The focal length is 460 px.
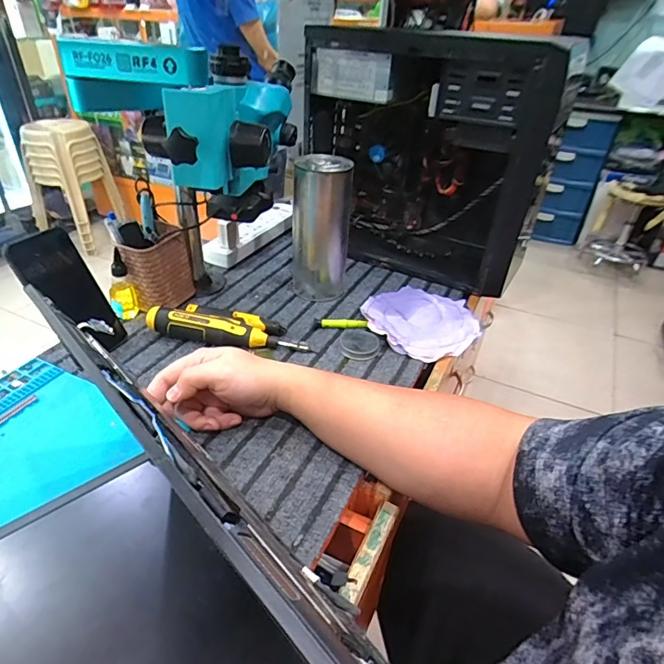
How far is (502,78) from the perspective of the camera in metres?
0.641

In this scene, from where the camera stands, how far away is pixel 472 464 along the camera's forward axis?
408mm

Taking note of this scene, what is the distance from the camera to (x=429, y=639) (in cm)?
53.1

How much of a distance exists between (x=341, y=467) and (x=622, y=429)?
0.247 metres

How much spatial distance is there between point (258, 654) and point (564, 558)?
24.3 centimetres

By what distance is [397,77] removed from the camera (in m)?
0.752

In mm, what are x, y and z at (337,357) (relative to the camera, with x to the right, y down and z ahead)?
(6, 36, 622)

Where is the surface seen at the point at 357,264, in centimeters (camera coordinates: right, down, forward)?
(4.6, -12.1, 85.2)

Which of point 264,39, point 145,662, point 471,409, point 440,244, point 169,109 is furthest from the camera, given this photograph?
point 264,39

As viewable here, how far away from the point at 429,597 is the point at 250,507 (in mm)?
284

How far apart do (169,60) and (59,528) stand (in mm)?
473

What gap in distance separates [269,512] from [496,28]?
1.525 metres

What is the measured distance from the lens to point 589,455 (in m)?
0.339

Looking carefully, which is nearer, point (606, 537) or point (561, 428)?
point (606, 537)

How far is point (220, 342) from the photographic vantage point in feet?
2.017

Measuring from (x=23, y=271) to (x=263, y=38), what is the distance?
4.908 feet

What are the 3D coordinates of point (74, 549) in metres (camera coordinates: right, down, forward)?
(-0.214, 0.181, 0.366)

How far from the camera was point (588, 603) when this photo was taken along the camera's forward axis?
1.081 ft

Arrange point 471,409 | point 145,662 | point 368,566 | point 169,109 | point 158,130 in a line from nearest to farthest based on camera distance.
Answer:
point 145,662 < point 368,566 < point 471,409 < point 169,109 < point 158,130

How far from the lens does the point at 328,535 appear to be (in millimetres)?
404

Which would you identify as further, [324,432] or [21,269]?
[21,269]

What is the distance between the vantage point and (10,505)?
15.71 inches

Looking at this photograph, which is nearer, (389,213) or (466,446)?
(466,446)
